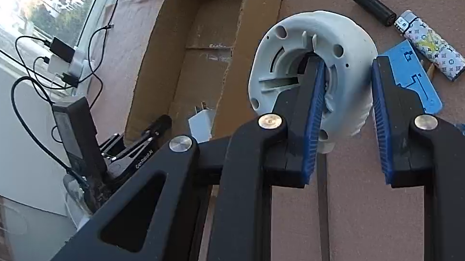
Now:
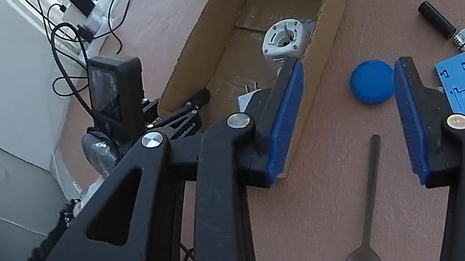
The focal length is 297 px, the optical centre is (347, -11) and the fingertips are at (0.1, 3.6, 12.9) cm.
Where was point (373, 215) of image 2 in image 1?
[329, 232]
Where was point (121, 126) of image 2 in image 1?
[84, 162]
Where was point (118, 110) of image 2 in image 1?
[79, 148]
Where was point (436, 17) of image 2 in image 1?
[371, 4]
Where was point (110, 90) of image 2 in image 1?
[69, 130]
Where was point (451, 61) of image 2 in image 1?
[392, 52]
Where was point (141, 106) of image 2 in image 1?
[97, 140]
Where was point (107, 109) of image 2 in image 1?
[72, 149]
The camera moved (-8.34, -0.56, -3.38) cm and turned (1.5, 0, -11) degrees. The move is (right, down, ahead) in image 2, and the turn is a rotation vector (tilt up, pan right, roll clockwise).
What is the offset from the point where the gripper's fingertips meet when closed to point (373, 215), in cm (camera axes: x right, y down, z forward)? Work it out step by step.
In image 1: (329, 232)
Lens distortion: too large to triangulate
Estimated depth: about 22.9 cm
Right of the camera: about 2.5 cm
Down from the camera: about 22.3 cm
From the fingertips = (right, down, depth) - fingertips = (2.5, 22.3, 22.9) - (0.1, 3.6, 12.9) = (2.4, 18.7, 10.0) cm
Between the fingers? no
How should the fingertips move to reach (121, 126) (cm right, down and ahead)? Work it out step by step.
In image 1: (84, 162)
Lens distortion: too large to triangulate
Estimated depth: about 19.3 cm
Right of the camera: about -21.0 cm
Down from the camera: about 12.7 cm
From the fingertips = (right, down, depth) - fingertips = (-21.0, 12.7, 19.3) - (0.1, 3.6, 12.9) = (-21.1, 9.1, 6.4) cm
Between the fingers? no
